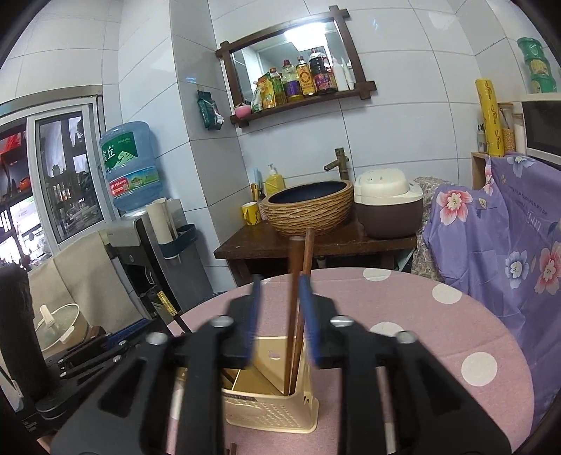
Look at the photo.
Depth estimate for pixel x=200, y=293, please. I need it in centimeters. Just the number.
100.5
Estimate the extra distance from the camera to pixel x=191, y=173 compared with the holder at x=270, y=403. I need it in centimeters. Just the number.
71.4
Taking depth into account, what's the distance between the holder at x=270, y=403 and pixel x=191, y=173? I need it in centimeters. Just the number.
89.4
